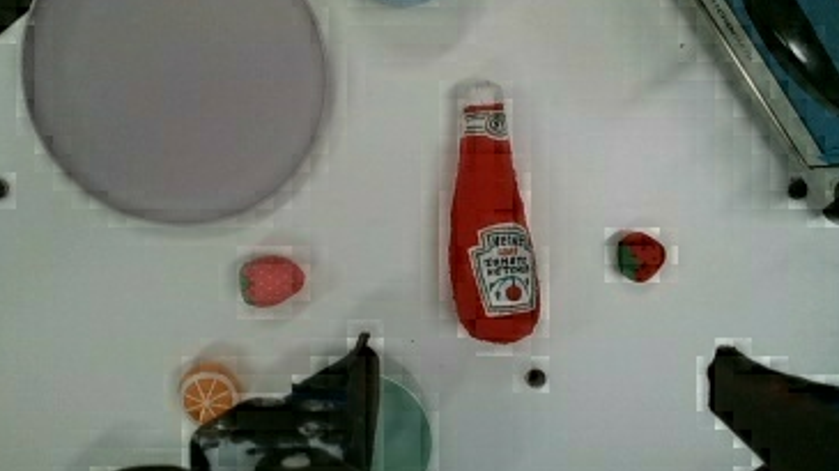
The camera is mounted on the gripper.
Operator: Considering true physical size, which is larger: the strawberry located at 272,276 or the red ketchup?
Robot: The red ketchup
Operator: Which side of the strawberry located at 272,276 is the red ketchup on in the image, left or right?
Robot: Right
